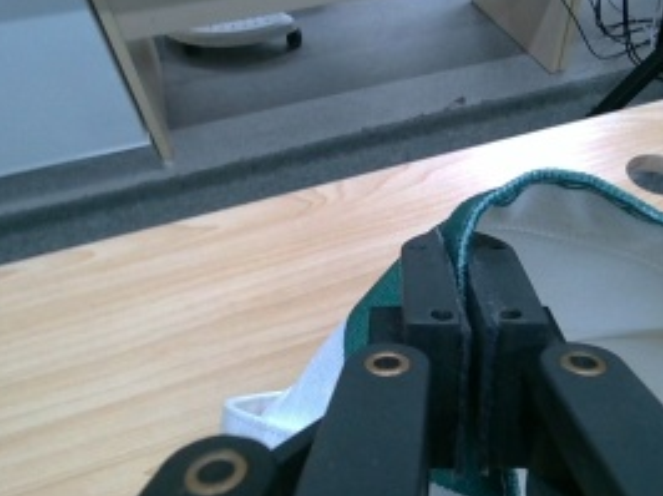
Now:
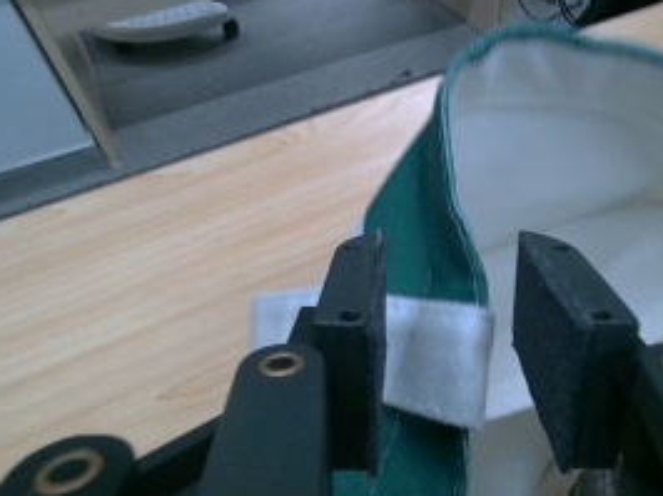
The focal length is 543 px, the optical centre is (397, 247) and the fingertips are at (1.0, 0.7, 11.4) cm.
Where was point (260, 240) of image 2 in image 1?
[270, 311]
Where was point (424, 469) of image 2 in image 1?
out of view
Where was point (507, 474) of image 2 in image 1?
out of view
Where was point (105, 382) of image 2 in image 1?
[101, 447]
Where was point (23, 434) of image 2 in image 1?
[17, 492]
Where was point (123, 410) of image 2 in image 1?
[112, 479]
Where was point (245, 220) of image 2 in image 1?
[259, 286]
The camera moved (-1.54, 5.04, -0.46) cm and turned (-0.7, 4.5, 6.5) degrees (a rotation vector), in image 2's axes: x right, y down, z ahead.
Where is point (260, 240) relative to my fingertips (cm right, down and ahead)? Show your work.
Same point in image 1: (270, 311)
Lens distortion: small
Without the rotation = (270, 311) rotated by (0.7, -4.5, -6.5) degrees = (232, 322)
Parallax in y = 322 - 240 = 82 px
Pixels from centre = 322 - 247 = 75 px
Depth = (focal length * move down - pixels from centre * move ahead) / parallax = (543 * 5.04 - 75 * (-0.46)) / 82 = (2736.72 - (-34.5)) / 82 = 2771.22 / 82 = 33.8 cm
Right of the camera = (x - centre x) * depth / focal length = (260 - 397) * 33.8 / 543 = -8.5 cm
Down from the camera = (y - centre y) * depth / focal length = (240 - 247) * 33.8 / 543 = -0.4 cm
From the fingertips = (right, down, depth) - fingertips = (-8.5, -0.4, 33.8) - (1.0, 0.7, 11.4) = (-9.5, -1.1, 22.4) cm
Between the fingers? no
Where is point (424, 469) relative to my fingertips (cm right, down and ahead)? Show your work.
Same point in image 1: out of view, so can't triangulate
Depth: about 12.7 cm
Right of the camera = (x - centre x) * depth / focal length = (424 - 397) * 12.7 / 543 = 0.6 cm
Down from the camera = (y - centre y) * depth / focal length = (469 - 247) * 12.7 / 543 = 5.2 cm
From the fingertips = (right, down, depth) - fingertips = (0.6, 5.2, 12.7) - (1.0, 0.7, 11.4) = (-0.4, 4.5, 1.3) cm
Between the fingers? no
